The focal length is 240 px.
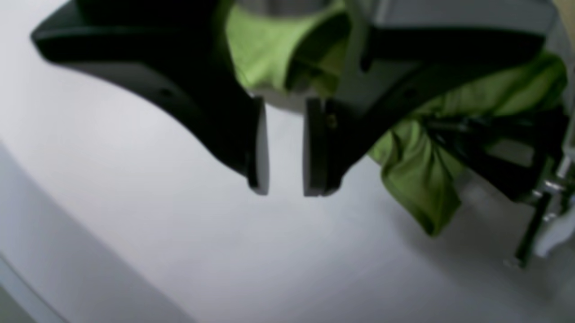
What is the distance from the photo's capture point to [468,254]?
1.030ft

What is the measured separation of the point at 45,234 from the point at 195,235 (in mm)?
175

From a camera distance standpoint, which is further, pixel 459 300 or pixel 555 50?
pixel 459 300

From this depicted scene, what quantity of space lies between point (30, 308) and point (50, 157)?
7.45 inches

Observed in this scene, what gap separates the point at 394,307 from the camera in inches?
13.13

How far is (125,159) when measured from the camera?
0.892ft

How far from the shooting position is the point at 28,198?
277 millimetres

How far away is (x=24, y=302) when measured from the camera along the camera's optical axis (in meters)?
0.28

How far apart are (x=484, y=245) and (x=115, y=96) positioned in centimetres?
46.5

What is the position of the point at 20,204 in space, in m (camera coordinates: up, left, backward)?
(-0.050, 0.313, -0.276)

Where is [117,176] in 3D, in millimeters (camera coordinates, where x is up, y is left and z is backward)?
(-17, 192, -277)

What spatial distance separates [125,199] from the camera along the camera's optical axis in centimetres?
28.5

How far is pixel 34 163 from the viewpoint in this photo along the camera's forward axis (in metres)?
0.27

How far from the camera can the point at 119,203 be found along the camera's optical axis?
0.29 m

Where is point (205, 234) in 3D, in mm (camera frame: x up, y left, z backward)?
(-91, 103, -301)

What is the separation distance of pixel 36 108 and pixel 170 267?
23.1cm

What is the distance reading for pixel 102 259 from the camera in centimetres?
30.2

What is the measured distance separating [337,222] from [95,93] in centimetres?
30.3

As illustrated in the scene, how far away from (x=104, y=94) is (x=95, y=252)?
19.3 centimetres
